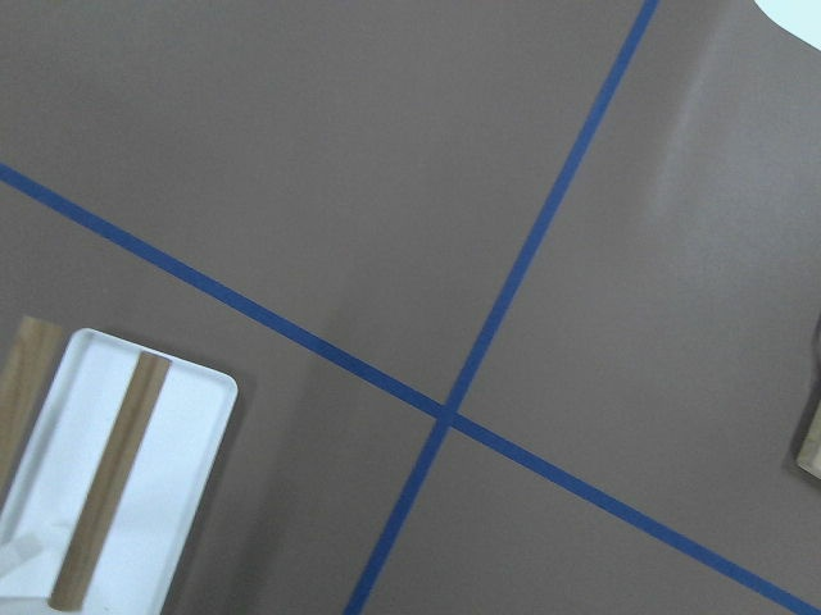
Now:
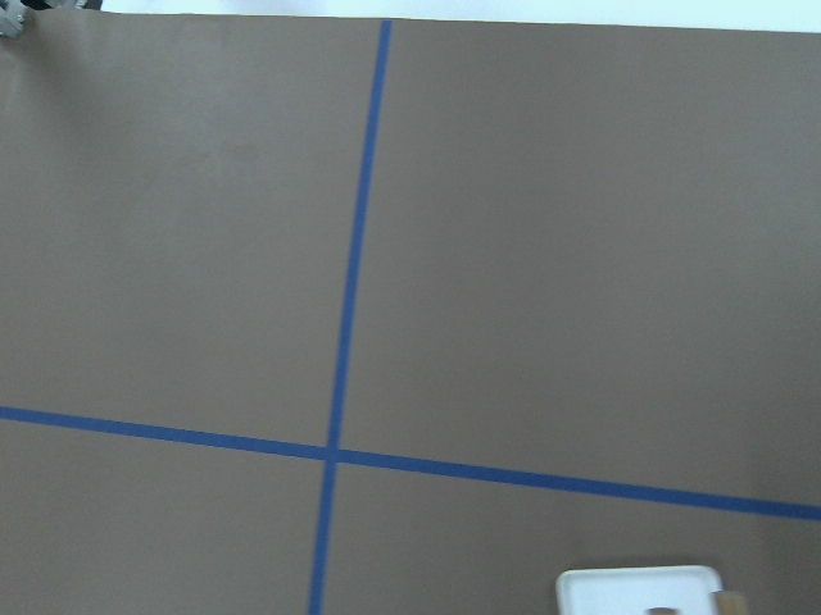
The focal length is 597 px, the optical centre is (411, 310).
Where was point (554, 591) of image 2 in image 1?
[68, 342]
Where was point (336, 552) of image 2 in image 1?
out of view
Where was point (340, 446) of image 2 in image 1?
out of view
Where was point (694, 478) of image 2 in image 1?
[272, 296]
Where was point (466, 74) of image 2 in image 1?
out of view
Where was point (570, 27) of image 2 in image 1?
out of view
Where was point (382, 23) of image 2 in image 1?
out of view
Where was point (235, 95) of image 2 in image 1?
out of view
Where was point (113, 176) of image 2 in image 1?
out of view
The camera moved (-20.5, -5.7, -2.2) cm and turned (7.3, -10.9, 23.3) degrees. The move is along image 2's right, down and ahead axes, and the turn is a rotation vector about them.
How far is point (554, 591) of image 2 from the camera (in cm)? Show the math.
In image 1: (68, 342)
Lens distortion: small
Without the rotation = (68, 342) rotated by (-7.3, 10.9, -23.3) degrees = (248, 517)
Disparity in x = 248 − 554 = -306 px
Pixels from centre = 248 − 411 = -163 px
Depth = (focal length × move right − pixels from centre × move ahead) ÷ disparity = (597 × (-20.5) − (-163) × (-2.2)) ÷ (-306) = (-12238.5 − 358.6) ÷ (-306) = -12597.1 ÷ (-306) = 41.2 cm
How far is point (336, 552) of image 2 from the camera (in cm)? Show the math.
In image 1: out of view, so can't triangulate
Estimated depth ≈ 43.2 cm
